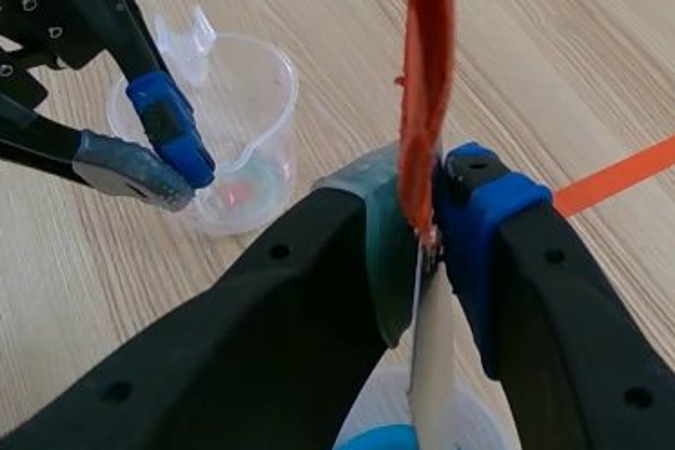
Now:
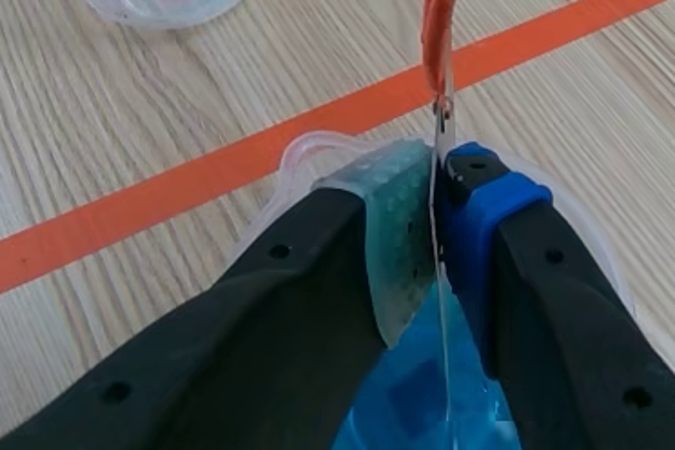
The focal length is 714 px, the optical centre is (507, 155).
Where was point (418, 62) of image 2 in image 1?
hidden
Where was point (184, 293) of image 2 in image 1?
hidden
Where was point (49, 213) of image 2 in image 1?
hidden
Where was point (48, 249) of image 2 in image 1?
hidden
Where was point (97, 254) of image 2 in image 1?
hidden
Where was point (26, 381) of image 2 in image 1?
out of view
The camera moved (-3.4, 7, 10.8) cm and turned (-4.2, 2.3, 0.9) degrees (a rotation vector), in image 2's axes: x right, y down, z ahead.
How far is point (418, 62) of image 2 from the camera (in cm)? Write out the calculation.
In image 1: hidden, so can't triangulate
Depth by eye ≈ 31.0 cm
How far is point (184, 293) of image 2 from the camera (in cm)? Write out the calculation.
In image 1: hidden, so can't triangulate
Depth by eye ≈ 24.1 cm
